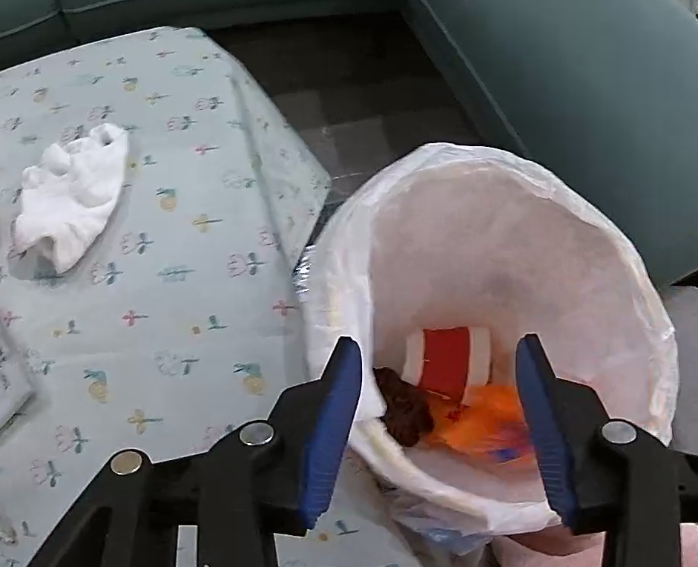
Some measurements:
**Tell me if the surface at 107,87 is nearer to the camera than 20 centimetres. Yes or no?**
No.

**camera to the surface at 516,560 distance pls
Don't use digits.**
Twenty-five centimetres.

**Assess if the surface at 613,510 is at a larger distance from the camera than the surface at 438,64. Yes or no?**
No.

